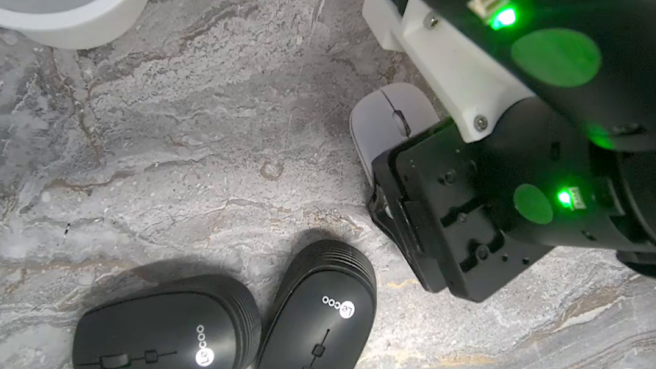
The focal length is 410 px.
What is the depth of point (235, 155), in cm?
24.6
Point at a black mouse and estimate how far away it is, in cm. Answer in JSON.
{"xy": [324, 304], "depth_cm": 22.9}
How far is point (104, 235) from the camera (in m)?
0.228
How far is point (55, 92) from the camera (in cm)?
22.2
